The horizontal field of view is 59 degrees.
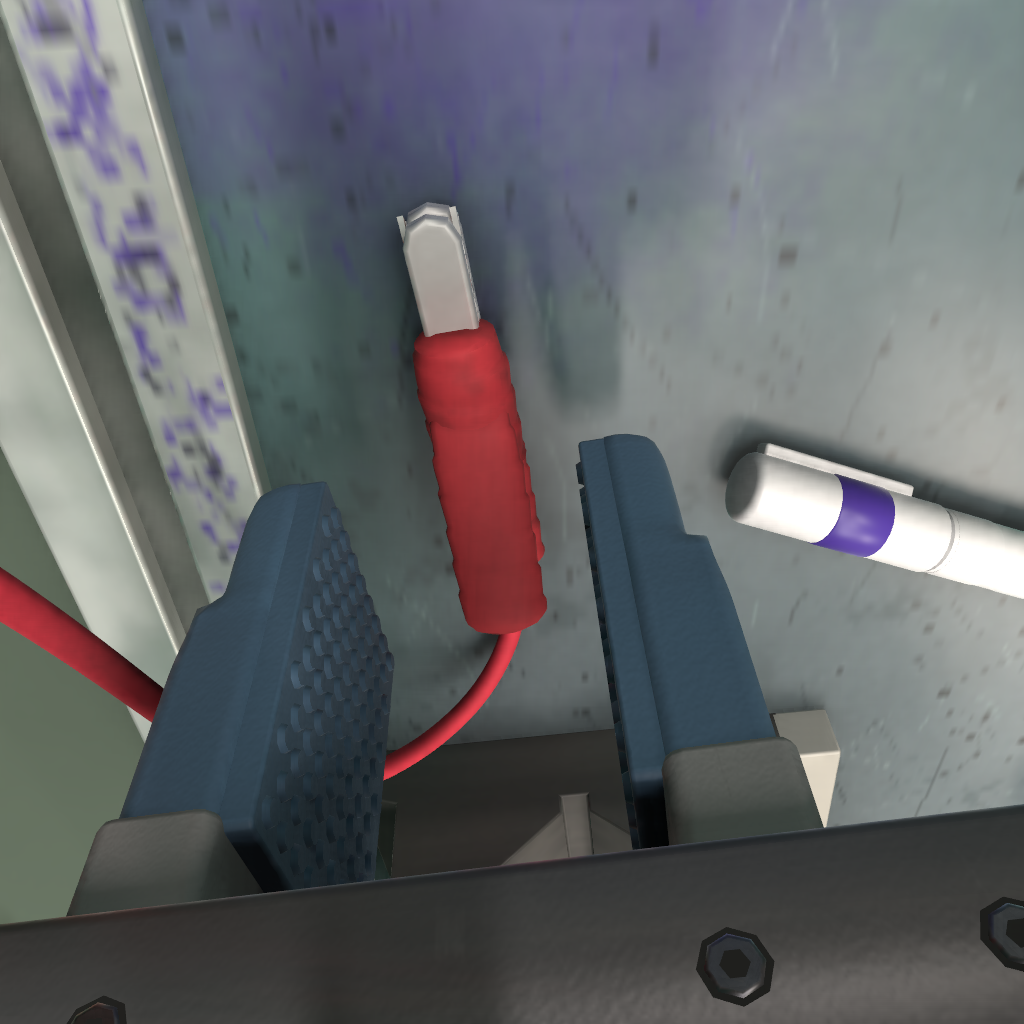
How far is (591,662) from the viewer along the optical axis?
19.6 centimetres

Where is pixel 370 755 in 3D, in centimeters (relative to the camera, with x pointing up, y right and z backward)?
(-3.2, -1.9, -11.9)

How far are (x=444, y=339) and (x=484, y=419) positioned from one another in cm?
1.4

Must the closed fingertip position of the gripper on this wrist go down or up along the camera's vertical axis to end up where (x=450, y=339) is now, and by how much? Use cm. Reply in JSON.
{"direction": "up", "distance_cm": 3.3}

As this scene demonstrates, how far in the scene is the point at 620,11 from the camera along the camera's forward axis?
4.61 inches

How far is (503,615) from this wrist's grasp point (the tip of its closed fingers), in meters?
0.021

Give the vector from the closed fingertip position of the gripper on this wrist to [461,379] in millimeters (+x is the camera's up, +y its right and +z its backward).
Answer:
(27, -2, -4)

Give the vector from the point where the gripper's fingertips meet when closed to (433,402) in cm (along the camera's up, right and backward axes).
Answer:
(2.4, -0.7, -0.8)

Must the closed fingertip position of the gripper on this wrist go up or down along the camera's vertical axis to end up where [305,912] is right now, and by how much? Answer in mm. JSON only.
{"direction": "down", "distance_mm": 22}

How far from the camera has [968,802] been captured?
0.774ft

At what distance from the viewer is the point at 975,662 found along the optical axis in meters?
0.201

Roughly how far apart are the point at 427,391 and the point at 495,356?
12mm

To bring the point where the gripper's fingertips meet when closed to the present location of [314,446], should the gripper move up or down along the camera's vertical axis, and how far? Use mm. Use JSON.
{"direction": "up", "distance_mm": 19}

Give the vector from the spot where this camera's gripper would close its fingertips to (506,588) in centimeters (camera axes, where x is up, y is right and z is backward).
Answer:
(-0.5, 0.4, -1.7)

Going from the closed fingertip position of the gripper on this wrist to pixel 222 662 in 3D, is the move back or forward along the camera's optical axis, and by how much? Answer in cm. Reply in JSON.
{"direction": "back", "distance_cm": 3.6}

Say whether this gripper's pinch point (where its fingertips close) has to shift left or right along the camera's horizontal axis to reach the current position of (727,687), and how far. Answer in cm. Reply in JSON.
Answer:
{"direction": "right", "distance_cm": 2.5}

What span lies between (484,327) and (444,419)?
15mm

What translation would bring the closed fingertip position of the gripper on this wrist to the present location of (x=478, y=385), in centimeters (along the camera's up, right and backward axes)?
(2.6, 0.0, -0.5)

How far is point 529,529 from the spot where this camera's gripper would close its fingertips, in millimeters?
18

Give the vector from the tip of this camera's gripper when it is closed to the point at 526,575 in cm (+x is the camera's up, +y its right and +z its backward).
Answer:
(-0.3, 0.7, -1.7)
